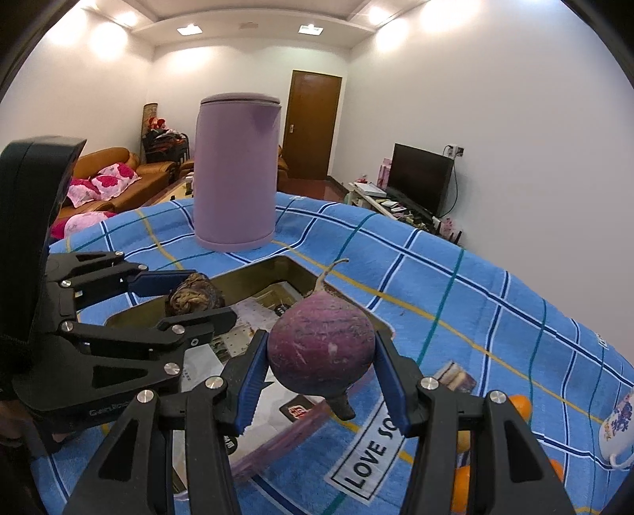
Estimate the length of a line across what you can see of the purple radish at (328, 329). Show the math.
True size ≈ 4.2 cm
Edge pixels: (290, 308), (373, 355)
Apparent size = sqrt((373 - 290)^2 + (355 - 308)^2) = 95 px
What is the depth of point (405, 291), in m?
0.283
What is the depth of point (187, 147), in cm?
312.5
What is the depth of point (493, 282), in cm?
26.9
